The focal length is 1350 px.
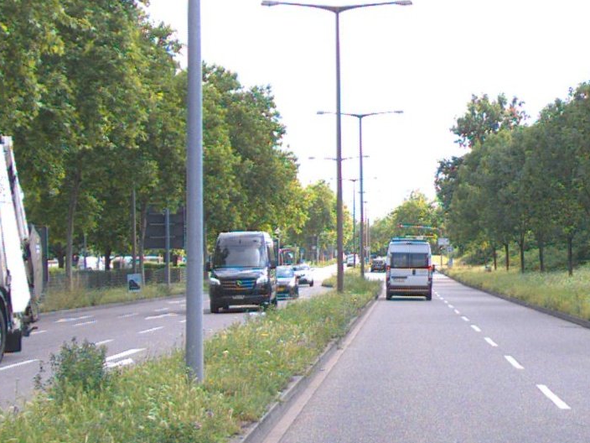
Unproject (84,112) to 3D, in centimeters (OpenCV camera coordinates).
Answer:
(-642, -320, 4319)

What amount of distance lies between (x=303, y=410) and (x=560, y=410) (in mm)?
2776

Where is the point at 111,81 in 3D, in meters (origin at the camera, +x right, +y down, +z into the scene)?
(-5.85, -4.29, 45.08)

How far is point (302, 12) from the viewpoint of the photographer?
4920 centimetres

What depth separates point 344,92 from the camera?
160 ft

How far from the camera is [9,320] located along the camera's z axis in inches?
914

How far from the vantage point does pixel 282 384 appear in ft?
49.0

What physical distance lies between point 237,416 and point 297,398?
3615mm

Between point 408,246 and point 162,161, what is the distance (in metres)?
12.0

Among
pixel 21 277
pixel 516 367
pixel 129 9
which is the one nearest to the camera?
pixel 516 367

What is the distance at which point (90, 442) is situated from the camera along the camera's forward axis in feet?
30.1

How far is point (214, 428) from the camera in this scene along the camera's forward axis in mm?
10290

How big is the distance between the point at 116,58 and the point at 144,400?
112ft

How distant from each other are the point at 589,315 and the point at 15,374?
20172 millimetres

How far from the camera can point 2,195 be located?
22.8 m

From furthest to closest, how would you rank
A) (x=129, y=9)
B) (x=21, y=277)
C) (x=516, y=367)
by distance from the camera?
(x=129, y=9) > (x=21, y=277) > (x=516, y=367)

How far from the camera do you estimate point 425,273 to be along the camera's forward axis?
5977 centimetres

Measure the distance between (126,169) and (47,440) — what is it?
5541 centimetres

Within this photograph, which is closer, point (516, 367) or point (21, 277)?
point (516, 367)

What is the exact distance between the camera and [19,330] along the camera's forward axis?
2346cm

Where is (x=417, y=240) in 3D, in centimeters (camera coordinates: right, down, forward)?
(543, 78, 5997)
